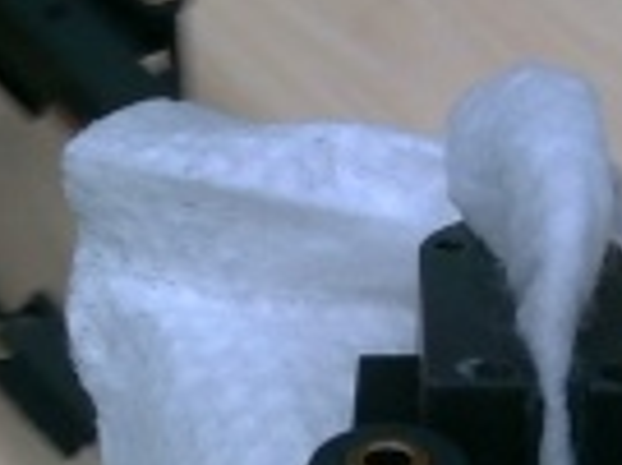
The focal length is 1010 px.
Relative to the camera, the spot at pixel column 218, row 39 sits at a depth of 288 millimetres.
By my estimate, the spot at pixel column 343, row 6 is 294 millimetres from the camera.
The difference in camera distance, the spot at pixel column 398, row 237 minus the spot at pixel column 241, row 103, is -177 millimetres.
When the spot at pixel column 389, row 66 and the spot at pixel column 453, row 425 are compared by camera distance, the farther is the spot at pixel column 389, row 66.
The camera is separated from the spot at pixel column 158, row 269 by 101 millimetres.
